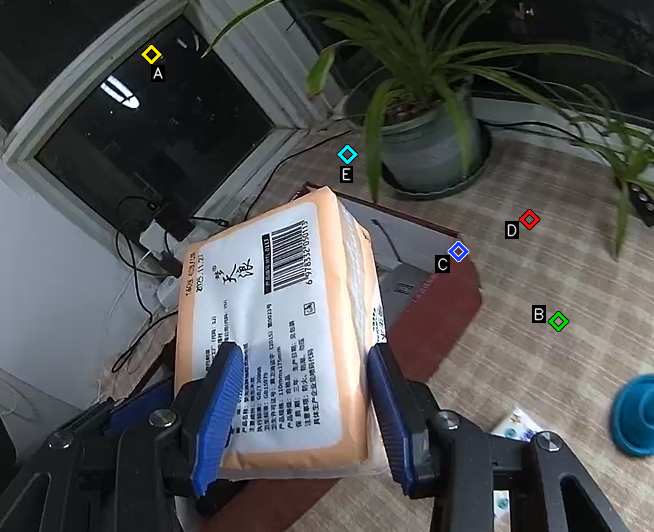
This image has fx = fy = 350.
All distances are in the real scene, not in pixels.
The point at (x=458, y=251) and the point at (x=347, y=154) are 34.7 cm apart.
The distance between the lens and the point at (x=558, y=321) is 24.9 cm.
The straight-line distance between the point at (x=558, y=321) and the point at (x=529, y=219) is 11.5 cm.
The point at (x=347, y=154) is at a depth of 53.1 cm.
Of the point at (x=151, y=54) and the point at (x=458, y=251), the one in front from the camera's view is the point at (x=458, y=251).
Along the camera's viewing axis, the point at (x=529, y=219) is 31.6 cm out.
